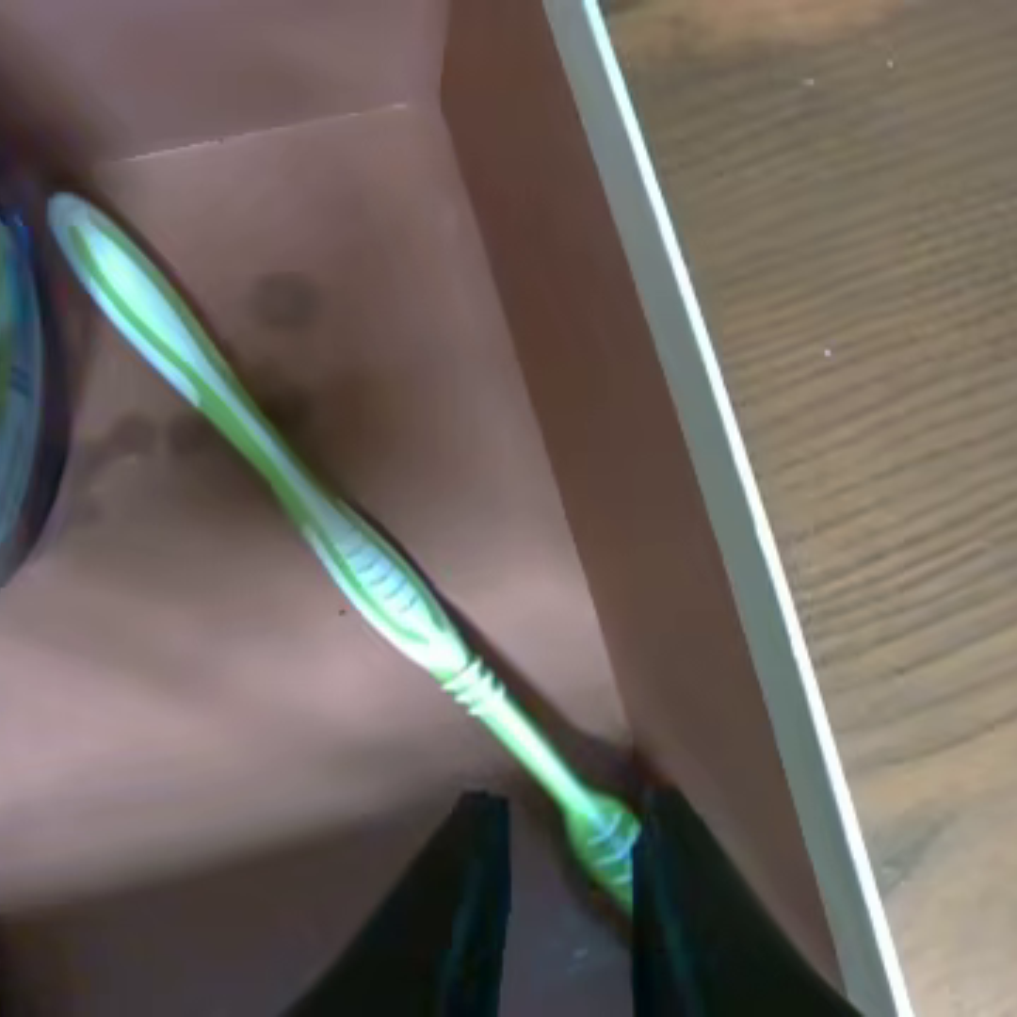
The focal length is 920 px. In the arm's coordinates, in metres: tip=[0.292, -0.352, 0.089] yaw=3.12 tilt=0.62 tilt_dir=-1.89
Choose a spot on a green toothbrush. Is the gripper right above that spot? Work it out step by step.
Green toothbrush: pixel (377, 577)
Spot straight below the gripper: (447, 733)
Error right in the picture ≈ -0.016 m
Error up in the picture ≈ 0.031 m
Picture right, in the arm's axes = (cos(yaw), sin(yaw)) = (cos(3.12), sin(3.12)) = (-1.000, 0.022)
Picture up, in the arm's axes = (-sin(yaw), cos(yaw)) = (-0.022, -1.000)
Move = error right * picture right + error up * picture up = -0.016 * (-1.000, 0.022) + 0.031 * (-0.022, -1.000) = (0.015, -0.031) m
New position = tip + move = (0.292, -0.352) + (0.015, -0.031) = (0.307, -0.383) m
Distance to move = sqrt(0.015^2 + (-0.031)^2) = 0.034 m
Lined up (within 0.02 m)? 0.034 >= 0.02, so no
